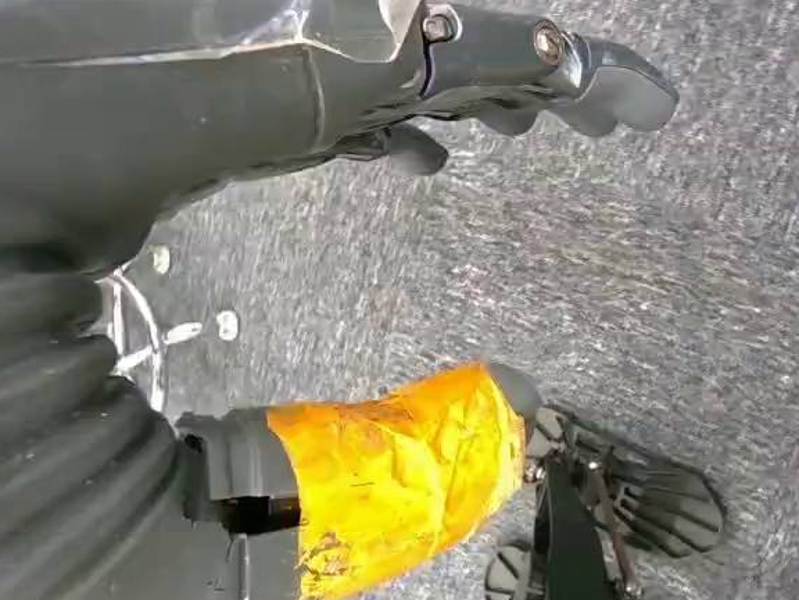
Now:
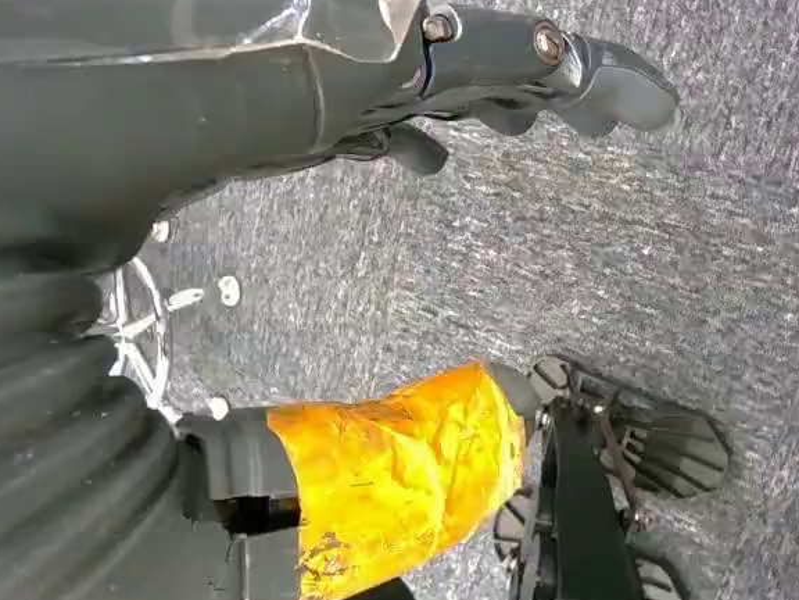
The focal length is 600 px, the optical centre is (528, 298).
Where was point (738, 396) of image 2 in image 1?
[733, 456]
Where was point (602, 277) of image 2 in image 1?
[600, 330]
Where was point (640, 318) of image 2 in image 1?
[636, 373]
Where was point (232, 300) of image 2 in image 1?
[230, 335]
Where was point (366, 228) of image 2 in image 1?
[366, 270]
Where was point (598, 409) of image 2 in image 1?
[593, 465]
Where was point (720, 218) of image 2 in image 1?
[718, 278]
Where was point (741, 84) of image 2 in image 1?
[740, 147]
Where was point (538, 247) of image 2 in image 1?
[537, 298]
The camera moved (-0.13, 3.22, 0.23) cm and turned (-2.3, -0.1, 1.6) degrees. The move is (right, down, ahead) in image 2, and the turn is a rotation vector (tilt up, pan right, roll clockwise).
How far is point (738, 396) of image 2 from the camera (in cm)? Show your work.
In image 1: (733, 456)
Lens distortion: small
With the camera's turn undone = (733, 456) rotated by (2.3, 0.1, -1.6) degrees = (736, 425)
Parallax in y = 425 - 396 = 29 px
Pixels from centre = 425 - 298 = 127 px
Depth = (focal length * move down - pixels from centre * move ahead) / parallax = (600 * 3.22 - 127 * 0.23) / 29 = (1932 - 29.21) / 29 = 1902.79 / 29 = 65.6 cm
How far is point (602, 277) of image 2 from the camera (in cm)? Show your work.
In image 1: (600, 330)
Lens distortion: small
With the camera's turn undone = (600, 330) rotated by (2.3, 0.1, -1.6) degrees = (601, 304)
Parallax in y = 304 - 277 = 27 px
Pixels from centre = 304 - 298 = 6 px
Depth = (focal length * move down - pixels from centre * move ahead) / parallax = (600 * 3.22 - 6 * 0.23) / 27 = (1932 - 1.38) / 27 = 1930.62 / 27 = 71.5 cm
